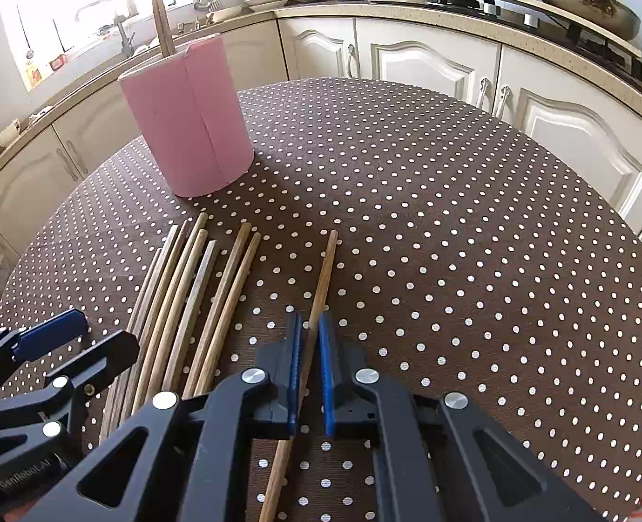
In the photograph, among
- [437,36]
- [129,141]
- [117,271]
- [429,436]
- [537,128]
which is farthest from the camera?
[129,141]

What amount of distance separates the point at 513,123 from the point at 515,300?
514mm

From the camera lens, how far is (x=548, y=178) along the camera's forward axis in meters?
0.179

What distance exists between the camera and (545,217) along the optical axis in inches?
6.14

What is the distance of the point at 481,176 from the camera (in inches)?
7.32

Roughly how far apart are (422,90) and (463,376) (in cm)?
32.1

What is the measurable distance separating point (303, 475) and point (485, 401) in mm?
84

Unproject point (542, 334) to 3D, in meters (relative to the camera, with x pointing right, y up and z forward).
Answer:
(0.116, -0.040, 0.113)

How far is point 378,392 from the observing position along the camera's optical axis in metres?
0.071

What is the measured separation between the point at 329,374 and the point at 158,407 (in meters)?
0.050

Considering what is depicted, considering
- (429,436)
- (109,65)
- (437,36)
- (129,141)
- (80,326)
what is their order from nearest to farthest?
(429,436) → (80,326) → (437,36) → (129,141) → (109,65)

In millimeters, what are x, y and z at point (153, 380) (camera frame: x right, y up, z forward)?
(-84, -62, 119)

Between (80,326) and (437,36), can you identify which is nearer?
(80,326)

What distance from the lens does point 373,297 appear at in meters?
0.141

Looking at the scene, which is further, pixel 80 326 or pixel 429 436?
pixel 80 326

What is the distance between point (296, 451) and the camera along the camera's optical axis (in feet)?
0.330

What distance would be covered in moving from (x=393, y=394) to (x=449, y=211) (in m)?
0.135

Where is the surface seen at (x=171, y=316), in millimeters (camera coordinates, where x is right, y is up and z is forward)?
(-82, -31, 140)

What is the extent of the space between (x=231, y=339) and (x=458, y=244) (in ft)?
0.443

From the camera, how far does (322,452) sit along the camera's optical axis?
0.099 m

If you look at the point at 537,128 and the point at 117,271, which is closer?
the point at 117,271

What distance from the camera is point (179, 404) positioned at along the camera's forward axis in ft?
0.205

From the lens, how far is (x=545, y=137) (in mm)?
389
